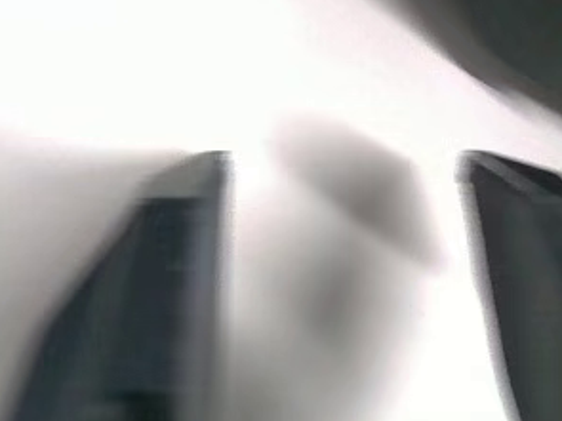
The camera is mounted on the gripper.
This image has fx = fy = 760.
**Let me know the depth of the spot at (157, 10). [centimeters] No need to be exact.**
~11 cm

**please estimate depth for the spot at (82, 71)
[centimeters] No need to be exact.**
~11 cm

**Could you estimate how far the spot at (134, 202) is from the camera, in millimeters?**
~101 mm

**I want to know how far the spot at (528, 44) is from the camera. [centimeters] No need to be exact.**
~12 cm

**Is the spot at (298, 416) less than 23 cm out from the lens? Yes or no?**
Yes

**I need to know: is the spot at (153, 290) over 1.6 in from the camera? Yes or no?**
Yes

